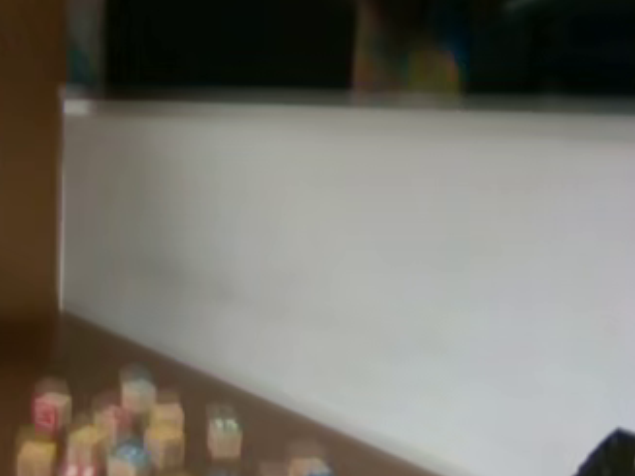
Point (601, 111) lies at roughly 62 cm from the camera.
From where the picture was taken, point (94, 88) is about 105 cm away.
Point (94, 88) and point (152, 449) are 68 cm apart.
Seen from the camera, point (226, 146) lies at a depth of 88 cm.
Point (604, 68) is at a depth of 102 cm.
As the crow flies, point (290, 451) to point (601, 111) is 46 cm.
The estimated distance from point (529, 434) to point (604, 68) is 61 cm.
